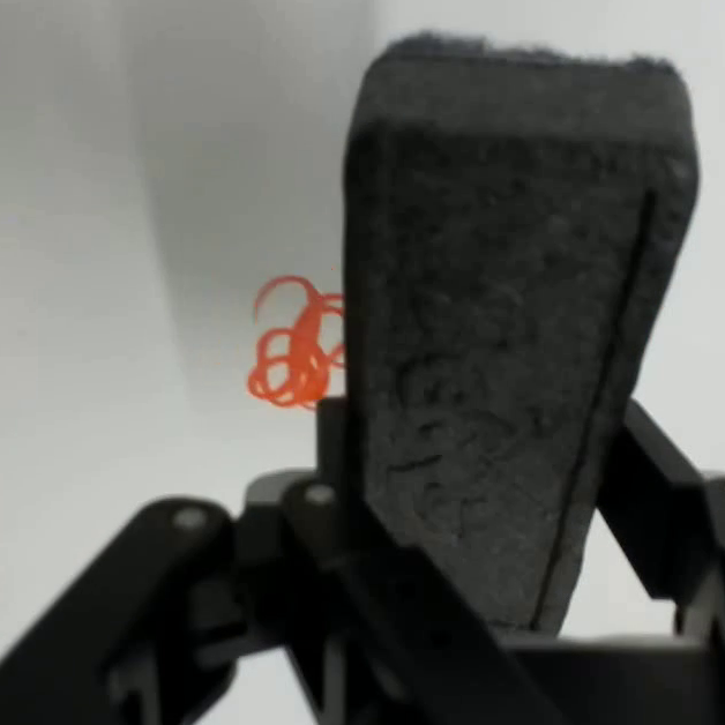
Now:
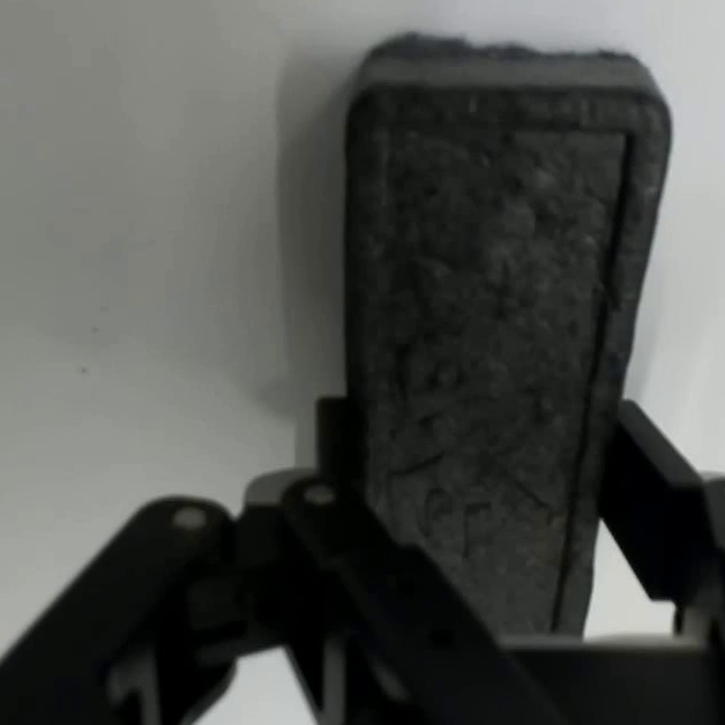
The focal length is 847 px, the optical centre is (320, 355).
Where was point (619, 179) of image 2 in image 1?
moved
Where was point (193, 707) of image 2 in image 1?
on the gripper
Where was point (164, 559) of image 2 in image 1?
on the gripper
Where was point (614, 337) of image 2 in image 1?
moved
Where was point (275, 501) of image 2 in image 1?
on the gripper
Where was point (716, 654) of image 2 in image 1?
on the gripper
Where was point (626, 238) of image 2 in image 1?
moved
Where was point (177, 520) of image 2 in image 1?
on the gripper
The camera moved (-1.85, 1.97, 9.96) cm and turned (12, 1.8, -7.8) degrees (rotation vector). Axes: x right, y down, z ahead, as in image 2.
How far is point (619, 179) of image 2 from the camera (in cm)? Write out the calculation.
Match in image 1: it moved, so can't triangulate
Estimated depth ≈ 13.1 cm
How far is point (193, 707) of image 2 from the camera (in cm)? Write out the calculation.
Match in image 1: it moves with the camera, so can't triangulate
Estimated depth ≈ 11.5 cm
